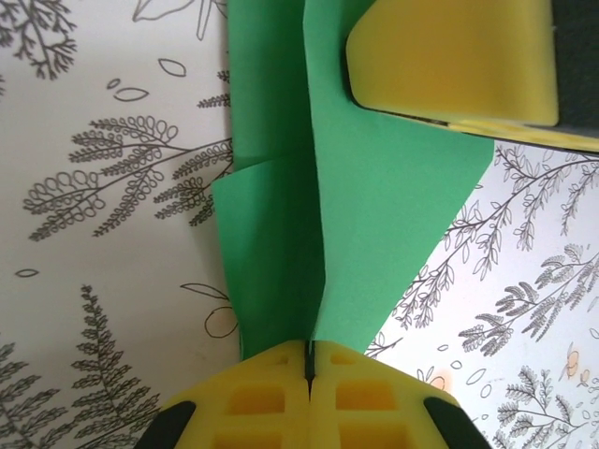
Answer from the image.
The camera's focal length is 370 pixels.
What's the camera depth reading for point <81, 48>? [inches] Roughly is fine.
3 inches
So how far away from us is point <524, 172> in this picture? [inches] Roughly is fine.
6 inches
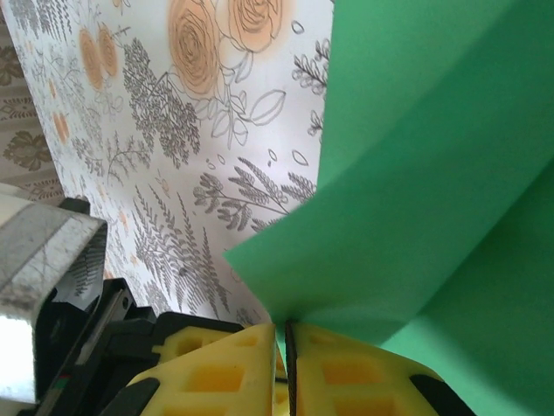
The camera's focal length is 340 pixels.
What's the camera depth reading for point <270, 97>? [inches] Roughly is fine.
4 inches
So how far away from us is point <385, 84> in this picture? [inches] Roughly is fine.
3 inches
